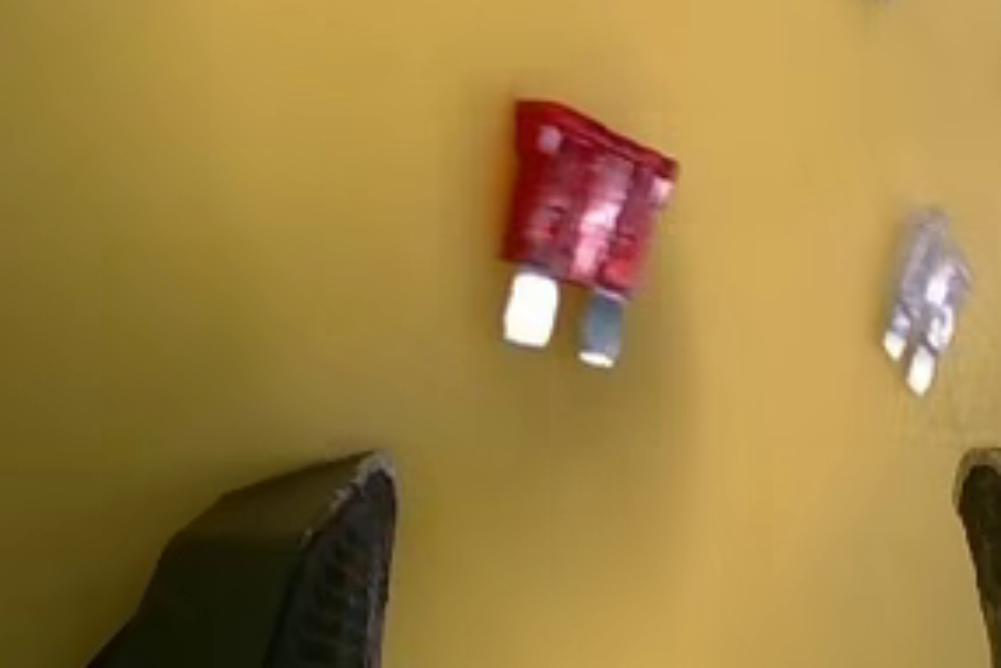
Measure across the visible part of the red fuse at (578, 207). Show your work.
Actual size ≈ 1.9 cm
Edge pixels: (539, 347), (601, 125)
Size in pixels = √((601 - 539)² + (347 - 125)²) = 230 px
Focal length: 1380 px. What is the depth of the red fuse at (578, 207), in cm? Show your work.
Depth = focal length × actual size / size in pixels = 1380 × 1.9 / 230 = 11.4 cm
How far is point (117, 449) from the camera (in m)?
0.085
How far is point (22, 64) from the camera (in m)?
0.078
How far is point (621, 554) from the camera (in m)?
0.125
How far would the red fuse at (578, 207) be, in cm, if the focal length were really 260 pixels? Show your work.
Depth = focal length × actual size / size in pixels = 260 × 1.9 / 230 = 2.1 cm
